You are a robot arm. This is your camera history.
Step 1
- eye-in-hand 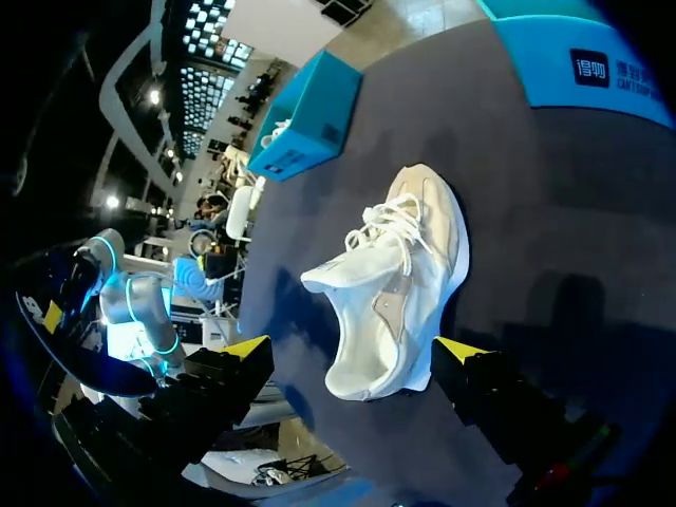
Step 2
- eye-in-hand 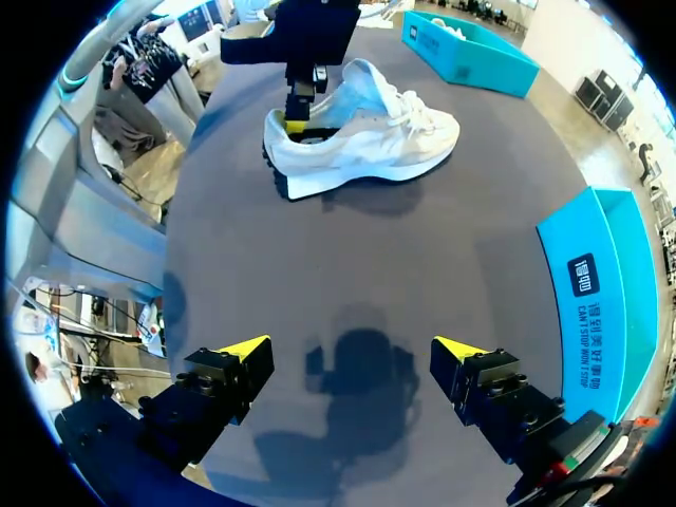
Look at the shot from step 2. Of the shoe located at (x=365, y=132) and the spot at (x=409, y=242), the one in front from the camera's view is the shoe located at (x=365, y=132).
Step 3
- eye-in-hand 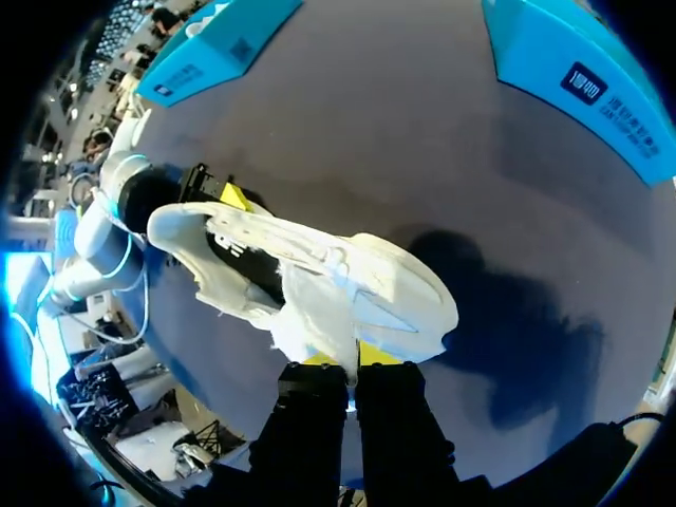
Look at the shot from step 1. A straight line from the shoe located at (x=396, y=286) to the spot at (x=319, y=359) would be 31.2 cm long.
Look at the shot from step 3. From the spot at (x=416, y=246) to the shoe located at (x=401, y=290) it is 8.2 cm.
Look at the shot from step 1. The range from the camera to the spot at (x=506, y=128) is 20.2 cm.
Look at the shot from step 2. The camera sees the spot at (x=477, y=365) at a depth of 6.8 cm.
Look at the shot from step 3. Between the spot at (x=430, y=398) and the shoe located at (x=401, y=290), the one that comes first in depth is the shoe located at (x=401, y=290).
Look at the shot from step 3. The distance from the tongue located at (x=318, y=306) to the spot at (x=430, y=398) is 17.7 cm.
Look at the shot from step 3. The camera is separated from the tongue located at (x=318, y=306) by 12.4 cm.
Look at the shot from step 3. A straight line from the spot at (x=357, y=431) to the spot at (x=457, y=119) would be 38.4 cm long.
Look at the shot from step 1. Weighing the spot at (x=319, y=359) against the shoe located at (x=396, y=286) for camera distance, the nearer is the shoe located at (x=396, y=286).
